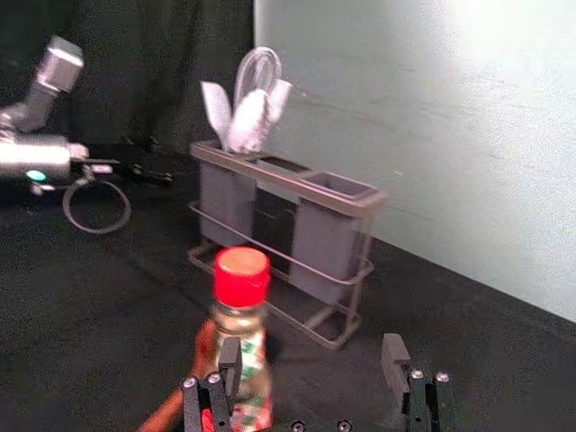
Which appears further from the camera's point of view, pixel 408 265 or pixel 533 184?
pixel 533 184

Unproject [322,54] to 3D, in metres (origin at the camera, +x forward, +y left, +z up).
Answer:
(0.921, -0.091, 0.424)

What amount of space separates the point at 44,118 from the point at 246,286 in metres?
0.370

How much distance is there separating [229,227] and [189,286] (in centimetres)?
9.1

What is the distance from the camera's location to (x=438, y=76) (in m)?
0.757

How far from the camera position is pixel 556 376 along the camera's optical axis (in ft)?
1.230

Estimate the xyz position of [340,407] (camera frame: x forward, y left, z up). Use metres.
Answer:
(0.316, -0.048, -0.171)

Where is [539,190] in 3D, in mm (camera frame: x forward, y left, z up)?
(693, -497, 52)

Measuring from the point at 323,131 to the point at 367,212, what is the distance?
0.710 m

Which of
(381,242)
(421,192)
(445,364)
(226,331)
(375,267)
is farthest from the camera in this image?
(421,192)

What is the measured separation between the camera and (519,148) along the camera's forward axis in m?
0.696

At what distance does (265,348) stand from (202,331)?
0.067 m

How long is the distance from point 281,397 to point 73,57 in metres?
0.401

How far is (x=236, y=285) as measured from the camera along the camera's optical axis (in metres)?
0.195

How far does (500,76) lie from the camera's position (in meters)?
0.685

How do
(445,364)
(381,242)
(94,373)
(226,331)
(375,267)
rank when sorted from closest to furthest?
(226,331) < (94,373) < (445,364) < (375,267) < (381,242)

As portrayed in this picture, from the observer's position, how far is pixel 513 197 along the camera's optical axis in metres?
0.725

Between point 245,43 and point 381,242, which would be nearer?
point 381,242

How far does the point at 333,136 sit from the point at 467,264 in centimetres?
46.5

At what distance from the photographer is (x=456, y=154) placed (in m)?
0.775

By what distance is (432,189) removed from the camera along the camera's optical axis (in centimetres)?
82.8

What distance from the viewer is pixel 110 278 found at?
43.8 centimetres
